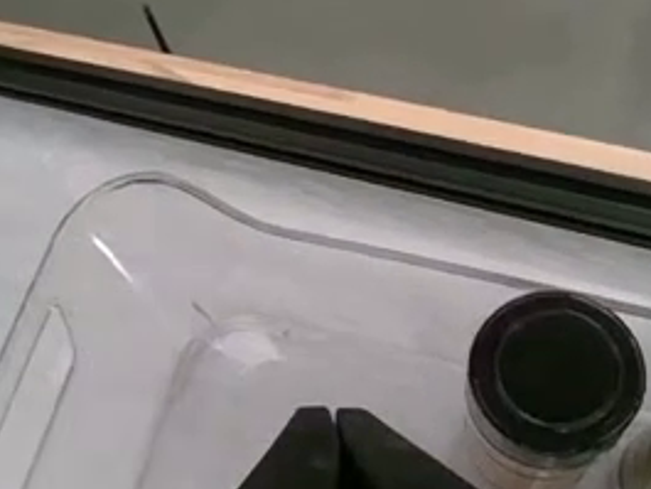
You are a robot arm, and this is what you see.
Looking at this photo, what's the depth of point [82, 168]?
15.5 inches
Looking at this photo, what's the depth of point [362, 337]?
13.2 inches
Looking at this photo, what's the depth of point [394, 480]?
3.2 inches
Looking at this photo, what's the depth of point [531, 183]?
13.5 inches
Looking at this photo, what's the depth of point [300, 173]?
14.7 inches
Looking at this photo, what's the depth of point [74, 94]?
15.9 inches
